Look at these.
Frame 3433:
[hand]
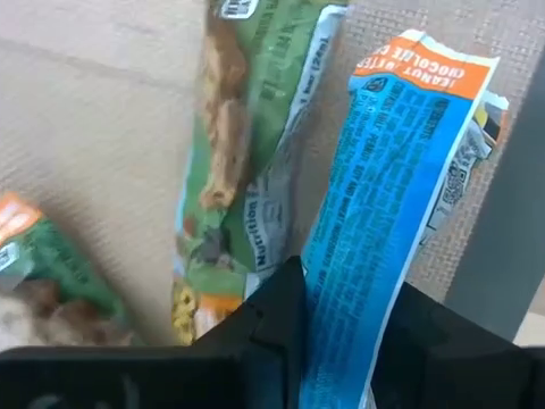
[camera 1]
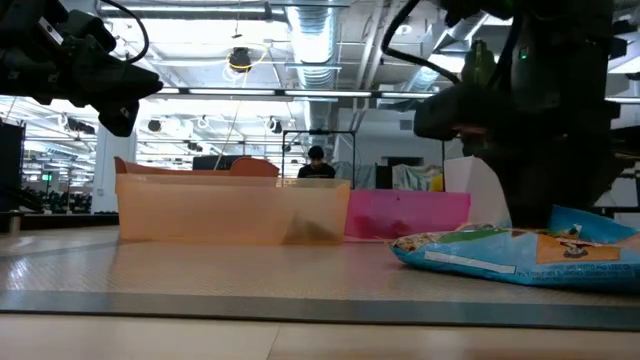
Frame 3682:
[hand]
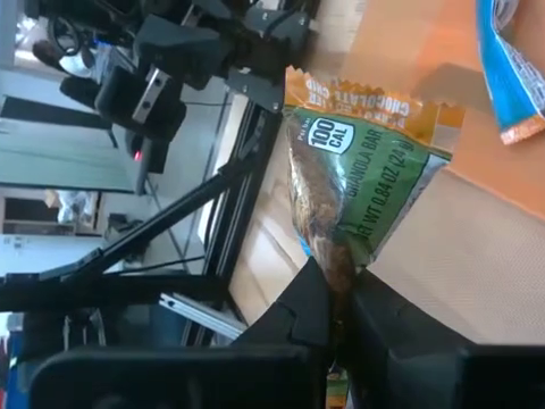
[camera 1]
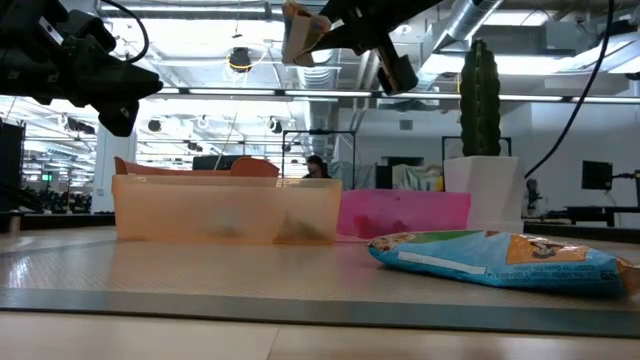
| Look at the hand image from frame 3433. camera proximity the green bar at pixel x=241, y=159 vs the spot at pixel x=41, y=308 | green bar at pixel x=241, y=159 |
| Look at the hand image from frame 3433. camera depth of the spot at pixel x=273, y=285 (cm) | 8 |
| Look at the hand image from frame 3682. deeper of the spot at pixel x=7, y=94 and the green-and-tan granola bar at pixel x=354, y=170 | spot at pixel x=7, y=94 |
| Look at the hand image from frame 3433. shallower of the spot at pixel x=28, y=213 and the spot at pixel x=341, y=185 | spot at pixel x=341, y=185 |
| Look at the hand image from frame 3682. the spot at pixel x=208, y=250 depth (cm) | 64 |
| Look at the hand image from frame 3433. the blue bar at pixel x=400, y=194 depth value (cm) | 7 |
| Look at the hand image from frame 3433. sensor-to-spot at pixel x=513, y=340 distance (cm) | 11 |
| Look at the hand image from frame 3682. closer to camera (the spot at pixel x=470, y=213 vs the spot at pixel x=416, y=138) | spot at pixel x=416, y=138 |
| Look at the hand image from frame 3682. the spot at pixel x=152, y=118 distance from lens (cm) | 30 |
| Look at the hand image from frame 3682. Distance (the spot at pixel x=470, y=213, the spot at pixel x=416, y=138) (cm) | 22 |
